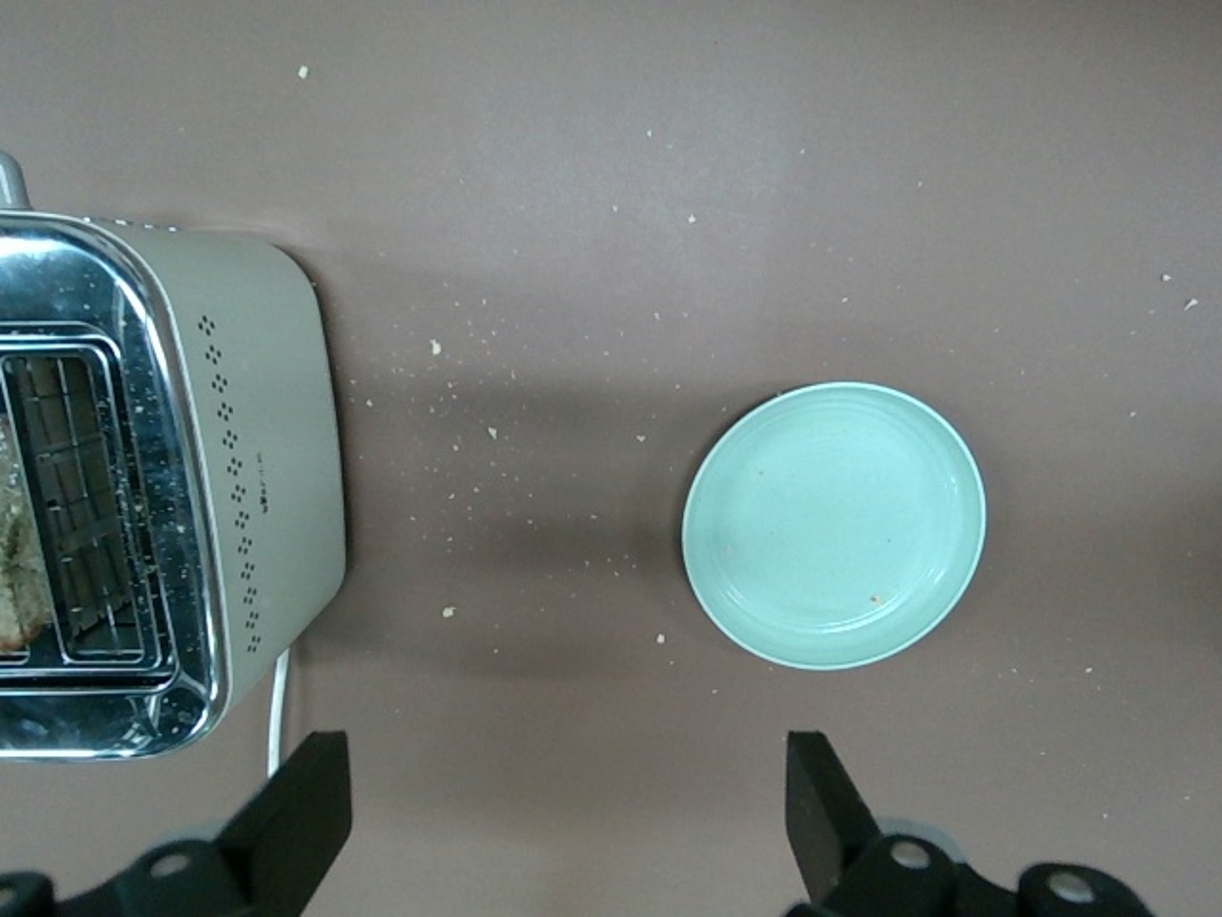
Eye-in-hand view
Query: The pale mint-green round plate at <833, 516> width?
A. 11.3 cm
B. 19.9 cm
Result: B
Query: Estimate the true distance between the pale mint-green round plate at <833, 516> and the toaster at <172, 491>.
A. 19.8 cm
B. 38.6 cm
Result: B
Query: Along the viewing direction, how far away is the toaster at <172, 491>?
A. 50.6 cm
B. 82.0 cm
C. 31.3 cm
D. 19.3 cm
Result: C
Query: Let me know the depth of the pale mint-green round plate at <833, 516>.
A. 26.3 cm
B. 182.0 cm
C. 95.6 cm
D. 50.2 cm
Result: D
